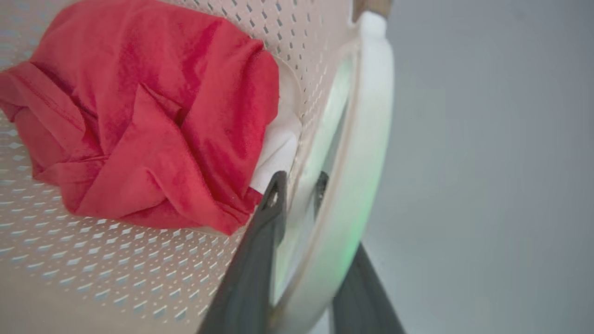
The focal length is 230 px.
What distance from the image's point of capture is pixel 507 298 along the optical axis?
0.24 m

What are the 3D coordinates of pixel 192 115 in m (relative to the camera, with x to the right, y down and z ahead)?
(-0.077, -0.036, 0.173)

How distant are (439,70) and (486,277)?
9.17 inches

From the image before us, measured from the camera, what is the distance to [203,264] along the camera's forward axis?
17.2cm

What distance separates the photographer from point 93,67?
181 millimetres

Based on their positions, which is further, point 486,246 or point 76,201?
point 486,246

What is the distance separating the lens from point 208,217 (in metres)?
0.17

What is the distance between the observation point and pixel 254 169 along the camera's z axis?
190mm

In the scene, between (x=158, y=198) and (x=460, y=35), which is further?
(x=460, y=35)

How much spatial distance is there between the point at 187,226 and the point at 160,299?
0.174 feet

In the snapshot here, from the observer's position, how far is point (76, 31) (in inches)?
7.18

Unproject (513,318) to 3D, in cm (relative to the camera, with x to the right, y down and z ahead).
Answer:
(24.0, 17.1, 23.7)

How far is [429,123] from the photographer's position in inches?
9.82

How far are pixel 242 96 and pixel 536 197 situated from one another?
13.01 inches

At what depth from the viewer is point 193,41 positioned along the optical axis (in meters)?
0.19

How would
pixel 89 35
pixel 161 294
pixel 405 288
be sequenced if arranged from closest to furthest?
pixel 161 294 → pixel 89 35 → pixel 405 288

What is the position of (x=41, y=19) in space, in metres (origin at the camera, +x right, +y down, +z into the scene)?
(-0.230, -0.130, 0.194)

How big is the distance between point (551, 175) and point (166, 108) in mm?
397

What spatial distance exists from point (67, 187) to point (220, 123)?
5.16 inches

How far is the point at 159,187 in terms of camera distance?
6.56 inches

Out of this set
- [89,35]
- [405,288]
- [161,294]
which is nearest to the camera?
[161,294]

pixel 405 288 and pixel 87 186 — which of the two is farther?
pixel 405 288

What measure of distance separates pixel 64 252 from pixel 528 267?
1.434 ft
